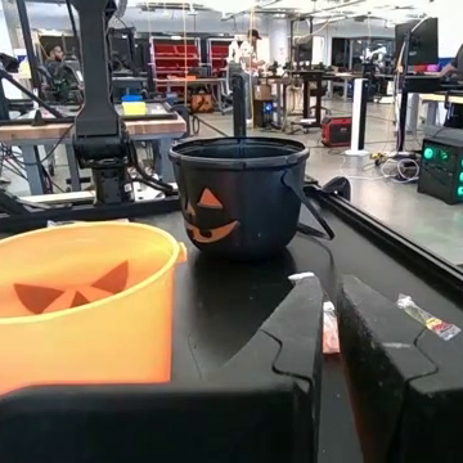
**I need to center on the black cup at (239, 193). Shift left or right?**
Left, no doubt.

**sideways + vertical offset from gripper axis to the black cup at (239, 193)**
It's 6.5 cm to the left and 7.2 cm down.

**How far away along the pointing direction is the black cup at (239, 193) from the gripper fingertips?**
36.0 cm more.

